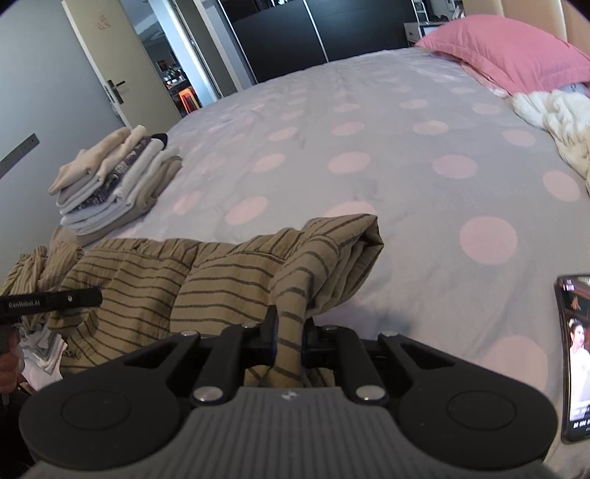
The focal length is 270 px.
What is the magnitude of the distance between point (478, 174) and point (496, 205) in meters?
0.07

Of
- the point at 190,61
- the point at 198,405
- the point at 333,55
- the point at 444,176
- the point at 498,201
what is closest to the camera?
the point at 198,405

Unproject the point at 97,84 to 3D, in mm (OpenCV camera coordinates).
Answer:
(-1381, -1155, 1306)

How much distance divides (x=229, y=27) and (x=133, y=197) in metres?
1.97

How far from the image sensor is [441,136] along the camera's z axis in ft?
1.28

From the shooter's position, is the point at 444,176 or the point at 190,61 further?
the point at 190,61

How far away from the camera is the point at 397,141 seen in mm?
418

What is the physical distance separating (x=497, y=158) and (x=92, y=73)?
7.376ft

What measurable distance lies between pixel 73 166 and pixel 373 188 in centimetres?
64.5

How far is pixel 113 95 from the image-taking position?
1415mm

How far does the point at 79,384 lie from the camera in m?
0.05

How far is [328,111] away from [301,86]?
39.6 cm

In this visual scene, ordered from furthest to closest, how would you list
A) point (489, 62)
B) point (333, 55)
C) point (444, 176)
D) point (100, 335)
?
point (333, 55)
point (489, 62)
point (444, 176)
point (100, 335)

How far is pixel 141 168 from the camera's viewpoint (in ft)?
1.90

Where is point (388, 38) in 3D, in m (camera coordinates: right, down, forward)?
(0.713, -1.552, 1.502)

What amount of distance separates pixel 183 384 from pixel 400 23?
2.31 meters

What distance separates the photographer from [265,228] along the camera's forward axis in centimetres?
37.5

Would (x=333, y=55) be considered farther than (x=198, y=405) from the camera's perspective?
Yes

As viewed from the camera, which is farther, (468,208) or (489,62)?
(489,62)

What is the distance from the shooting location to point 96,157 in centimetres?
46.9

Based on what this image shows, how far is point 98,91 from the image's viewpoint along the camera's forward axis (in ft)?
4.36

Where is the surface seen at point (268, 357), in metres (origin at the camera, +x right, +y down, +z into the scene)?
(-0.008, 0.036, 0.084)

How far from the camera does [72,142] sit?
120.7 cm
